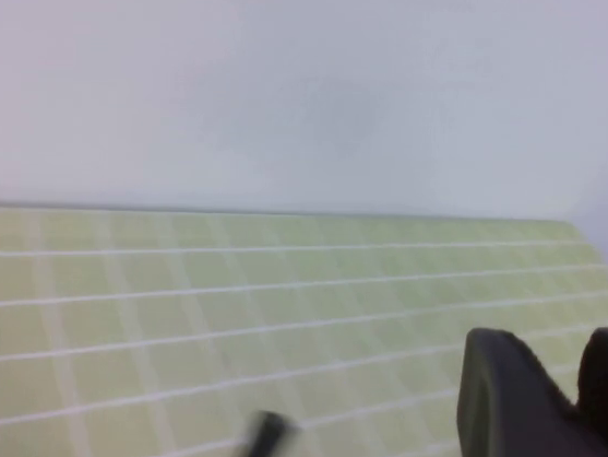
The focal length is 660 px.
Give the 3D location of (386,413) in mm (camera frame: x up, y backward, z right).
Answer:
(-130, -466, 58)

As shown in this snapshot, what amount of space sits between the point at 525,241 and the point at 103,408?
1.680 feet

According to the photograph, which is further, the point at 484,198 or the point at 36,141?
the point at 484,198

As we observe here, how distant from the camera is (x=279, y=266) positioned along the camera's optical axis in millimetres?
528

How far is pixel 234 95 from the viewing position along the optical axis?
1.532ft

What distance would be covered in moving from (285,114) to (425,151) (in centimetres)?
16.0

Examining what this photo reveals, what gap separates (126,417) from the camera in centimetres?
37.9

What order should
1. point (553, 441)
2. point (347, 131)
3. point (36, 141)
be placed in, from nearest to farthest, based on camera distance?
point (553, 441) < point (36, 141) < point (347, 131)

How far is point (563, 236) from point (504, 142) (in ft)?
0.666

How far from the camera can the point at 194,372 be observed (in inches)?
16.57

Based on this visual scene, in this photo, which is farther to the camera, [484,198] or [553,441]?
[484,198]

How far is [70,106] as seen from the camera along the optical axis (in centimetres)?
42.1

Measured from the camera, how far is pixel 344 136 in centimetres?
54.4

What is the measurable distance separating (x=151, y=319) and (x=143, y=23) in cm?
18.6

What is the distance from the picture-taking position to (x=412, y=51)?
502 mm

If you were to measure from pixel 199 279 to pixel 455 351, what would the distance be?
0.728ft

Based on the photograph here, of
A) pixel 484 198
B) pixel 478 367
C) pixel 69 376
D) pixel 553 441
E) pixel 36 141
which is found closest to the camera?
pixel 553 441

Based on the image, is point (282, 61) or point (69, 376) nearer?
point (69, 376)

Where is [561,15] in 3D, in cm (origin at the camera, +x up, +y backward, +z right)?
(16.8, -53.4, 20.4)

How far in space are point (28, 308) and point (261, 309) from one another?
0.160m

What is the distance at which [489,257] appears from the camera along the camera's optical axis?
2.216 feet

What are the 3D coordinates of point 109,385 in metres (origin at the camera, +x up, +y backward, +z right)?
(-0.092, -0.388, -0.114)

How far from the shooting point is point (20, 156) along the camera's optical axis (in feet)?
1.419
